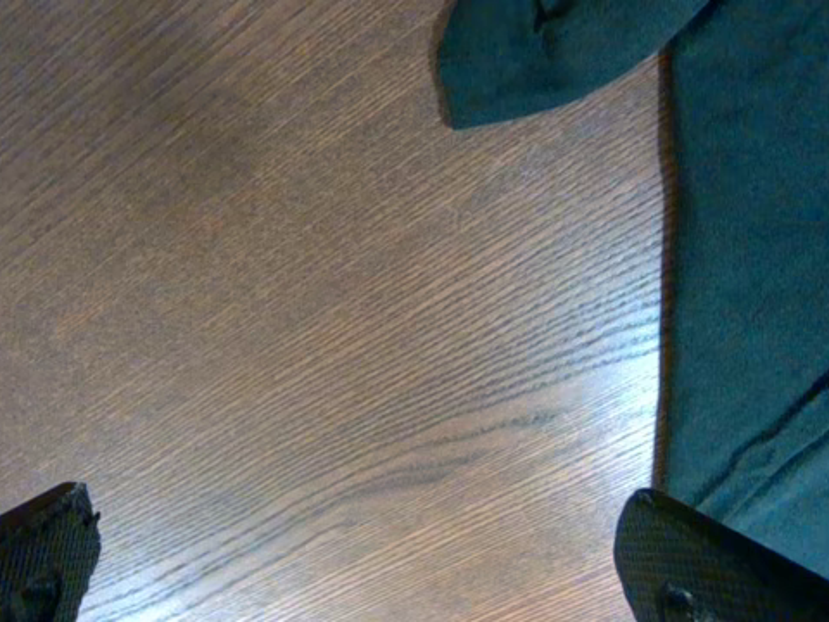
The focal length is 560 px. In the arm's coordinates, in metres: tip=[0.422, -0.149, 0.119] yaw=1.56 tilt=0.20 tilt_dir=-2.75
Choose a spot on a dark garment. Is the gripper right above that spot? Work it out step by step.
Dark garment: at (793, 68)
Where the gripper would land: (384, 321)
Error right in the picture: about 0.132 m
Error up in the picture: about 0.089 m
Picture right, in the arm's axes = (cos(yaw), sin(yaw)) = (cos(1.56), sin(1.56)) = (0.011, 1.000)
Picture up, in the arm's axes = (-sin(yaw), cos(yaw)) = (-1.000, 0.011)
Move = error right * picture right + error up * picture up = 0.132 * (0.011, 1.000) + 0.089 * (-1.000, 0.011) = (-0.088, 0.133) m
Target = tip + move = (0.422, -0.149) + (-0.088, 0.133) = (0.334, -0.016) m
Distance to move = sqrt((-0.088)^2 + 0.133^2) = 0.159 m
Lined up (within 0.02 m)? 0.159 >= 0.02, so no
